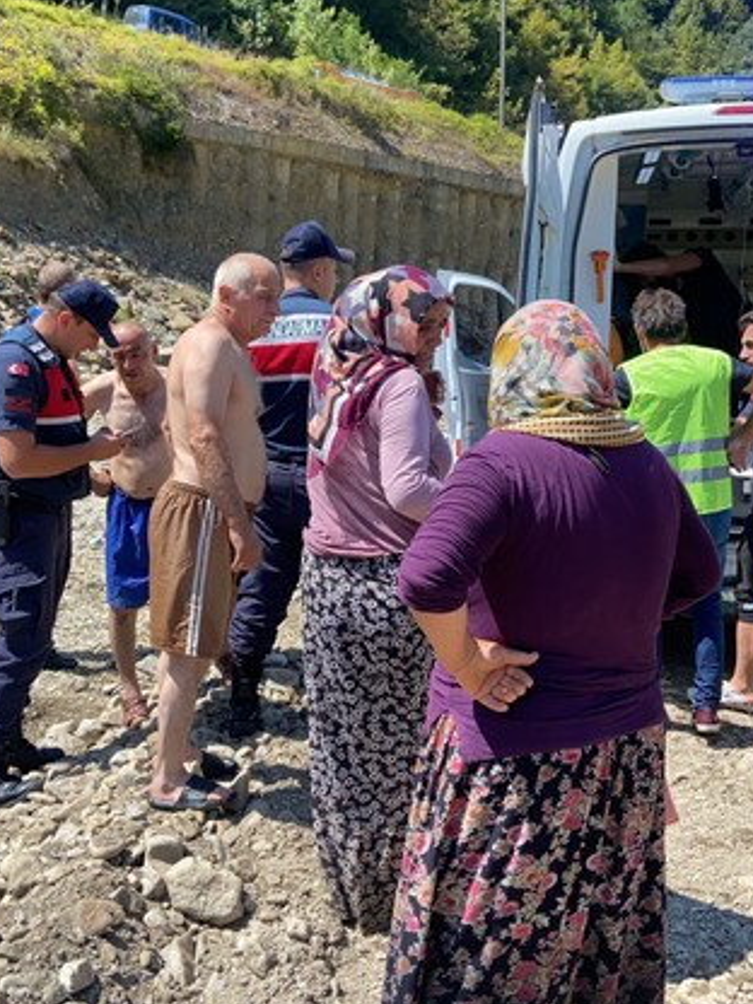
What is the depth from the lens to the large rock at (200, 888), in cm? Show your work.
Opposite edges: (167, 893), (245, 893)
Actual size parallel to the image plane: about 21.0 cm
Size in pixels = 245 - 167 = 78 px
Focal length: about 1170 px
Distance from the camera = focal length * actual size / size in pixels = 1170 * 21.0 / 78 = 315.0 cm
